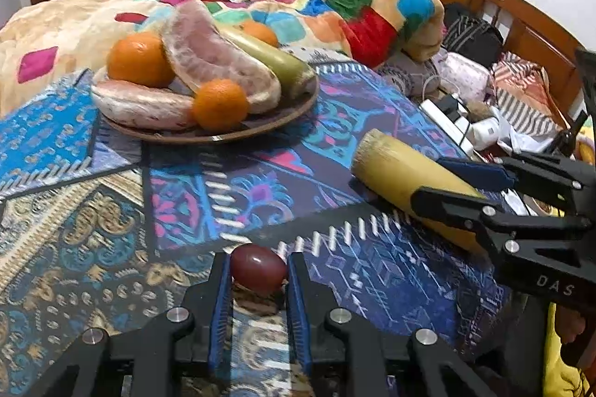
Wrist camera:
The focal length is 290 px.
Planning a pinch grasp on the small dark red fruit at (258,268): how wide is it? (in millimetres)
24mm
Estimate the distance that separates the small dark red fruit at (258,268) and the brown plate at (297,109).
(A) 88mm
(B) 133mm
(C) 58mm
(B)
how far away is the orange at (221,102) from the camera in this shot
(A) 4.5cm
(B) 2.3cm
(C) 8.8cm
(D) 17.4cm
(D)
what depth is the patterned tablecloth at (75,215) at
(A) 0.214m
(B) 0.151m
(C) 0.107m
(B)
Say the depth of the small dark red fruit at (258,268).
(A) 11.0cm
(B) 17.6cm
(A)
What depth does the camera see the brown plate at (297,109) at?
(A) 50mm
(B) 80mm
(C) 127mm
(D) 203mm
(D)
